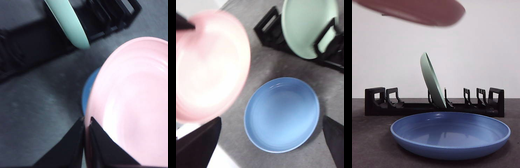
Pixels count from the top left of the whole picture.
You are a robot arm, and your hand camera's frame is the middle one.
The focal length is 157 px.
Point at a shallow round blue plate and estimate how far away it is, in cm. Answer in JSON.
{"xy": [281, 113], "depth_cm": 41.3}
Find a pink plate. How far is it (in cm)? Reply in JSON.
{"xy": [202, 66], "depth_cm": 29.8}
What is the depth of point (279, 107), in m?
0.425
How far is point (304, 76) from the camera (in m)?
0.459
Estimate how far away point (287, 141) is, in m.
0.371
